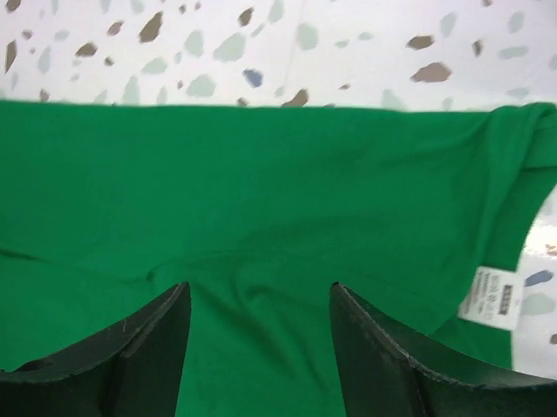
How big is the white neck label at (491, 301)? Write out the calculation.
Actual size ≈ 3.1 cm
Opposite edges: (486, 324), (499, 270)
Size in pixels = √((499 − 486)² + (324 − 270)²) = 56 px
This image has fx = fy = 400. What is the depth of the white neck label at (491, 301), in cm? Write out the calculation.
Distance from the camera = focal length × actual size ÷ size in pixels = 400 × 3.1 ÷ 56 = 22.1 cm
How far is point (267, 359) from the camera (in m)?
0.25
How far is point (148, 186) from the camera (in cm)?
27.7
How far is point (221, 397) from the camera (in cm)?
25.9
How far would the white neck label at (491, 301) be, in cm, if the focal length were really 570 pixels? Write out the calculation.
Distance from the camera = focal length × actual size ÷ size in pixels = 570 × 3.1 ÷ 56 = 31.6 cm
